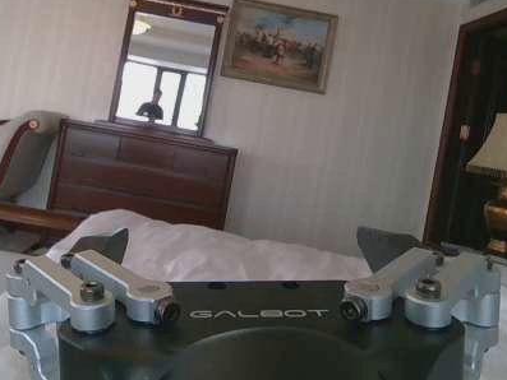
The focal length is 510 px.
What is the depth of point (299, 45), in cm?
363.8
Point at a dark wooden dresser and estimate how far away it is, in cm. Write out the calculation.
Position in the image: (173, 179)
Opposite edges: (55, 164), (229, 186)
Size in the image = √((229 - 55)² + (186 - 164)²) = 175 px
Actual size ≈ 108.2 cm
Depth = focal length × actual size / size in the image = 510 × 108.2 / 175 = 315.3 cm
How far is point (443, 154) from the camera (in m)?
3.553
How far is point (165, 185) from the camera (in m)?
3.133
